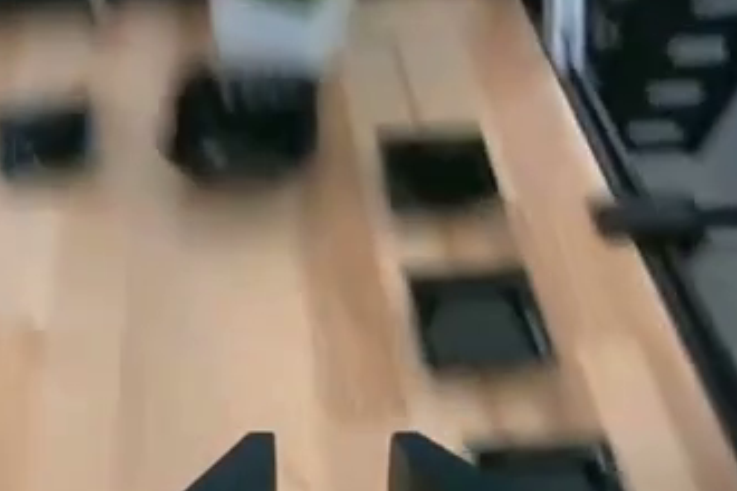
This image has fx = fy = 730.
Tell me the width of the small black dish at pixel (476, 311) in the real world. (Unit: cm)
6.4cm
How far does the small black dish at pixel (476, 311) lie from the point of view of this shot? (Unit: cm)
36.4cm
